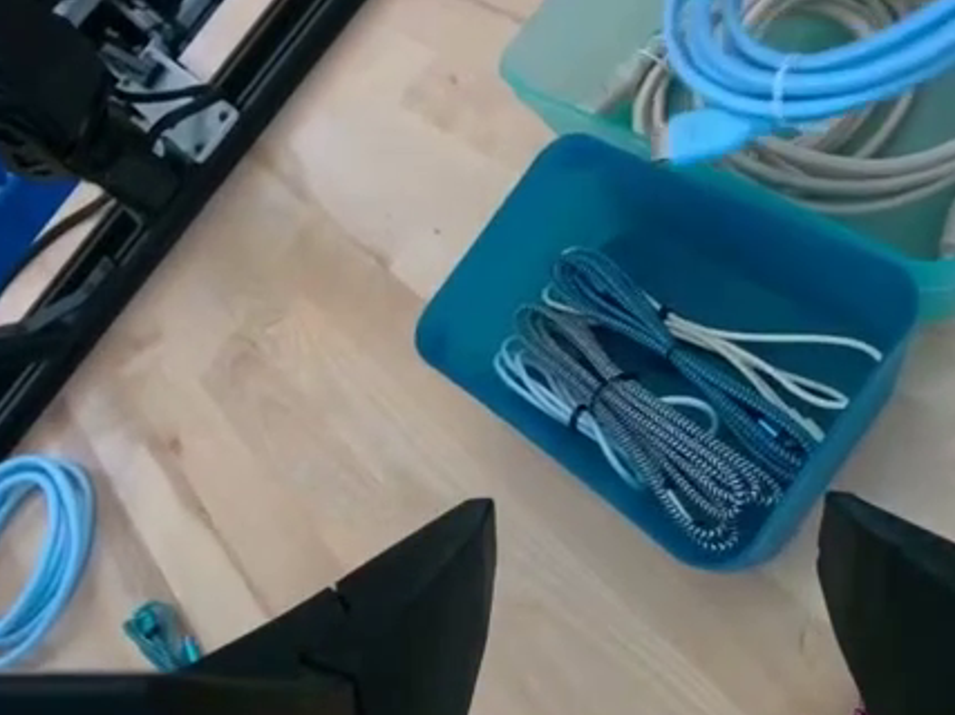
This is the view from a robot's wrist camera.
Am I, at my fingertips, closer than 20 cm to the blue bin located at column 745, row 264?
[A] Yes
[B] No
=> B
